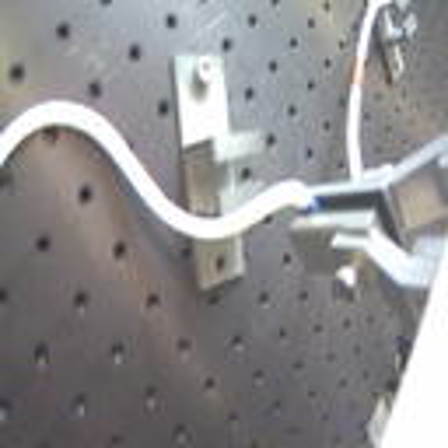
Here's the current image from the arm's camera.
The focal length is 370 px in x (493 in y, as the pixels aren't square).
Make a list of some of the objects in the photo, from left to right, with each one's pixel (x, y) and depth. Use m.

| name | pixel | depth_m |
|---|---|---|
| white cable | [85, 120] | 0.143 |
| silver metal bracket | [211, 152] | 0.159 |
| silver metal bracket | [390, 36] | 0.288 |

